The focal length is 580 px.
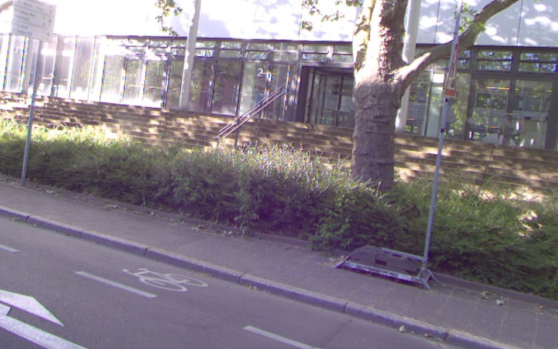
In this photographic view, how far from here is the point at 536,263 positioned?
777 cm

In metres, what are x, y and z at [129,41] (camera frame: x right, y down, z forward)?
(-7.06, -6.00, 26.30)

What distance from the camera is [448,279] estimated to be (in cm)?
786

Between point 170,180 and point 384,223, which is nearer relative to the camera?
point 384,223

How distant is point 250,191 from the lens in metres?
8.94

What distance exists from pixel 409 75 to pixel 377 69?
1.51 ft

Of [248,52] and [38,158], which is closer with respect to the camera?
[38,158]

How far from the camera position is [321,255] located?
8326 millimetres

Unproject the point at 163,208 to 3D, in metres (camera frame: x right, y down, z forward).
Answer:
(-1.96, 0.56, 9.68)

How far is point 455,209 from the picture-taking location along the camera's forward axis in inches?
341

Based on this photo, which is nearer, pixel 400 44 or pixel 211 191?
pixel 400 44

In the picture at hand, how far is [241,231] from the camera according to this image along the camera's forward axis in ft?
29.7

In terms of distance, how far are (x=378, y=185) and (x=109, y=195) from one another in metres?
4.78

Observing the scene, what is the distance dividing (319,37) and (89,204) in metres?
14.2

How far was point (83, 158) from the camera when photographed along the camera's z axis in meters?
11.2

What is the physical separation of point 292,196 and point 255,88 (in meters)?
16.3

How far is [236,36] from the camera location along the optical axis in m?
23.6

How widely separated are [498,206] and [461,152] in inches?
266

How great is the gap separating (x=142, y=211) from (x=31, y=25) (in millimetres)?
4089

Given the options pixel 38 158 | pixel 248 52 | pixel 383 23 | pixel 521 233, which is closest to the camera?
pixel 521 233

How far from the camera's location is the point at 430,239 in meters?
7.55

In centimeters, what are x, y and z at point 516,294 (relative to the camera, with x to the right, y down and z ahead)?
(281, 137, 756)

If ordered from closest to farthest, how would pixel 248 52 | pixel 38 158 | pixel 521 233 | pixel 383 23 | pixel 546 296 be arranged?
1. pixel 546 296
2. pixel 521 233
3. pixel 383 23
4. pixel 38 158
5. pixel 248 52
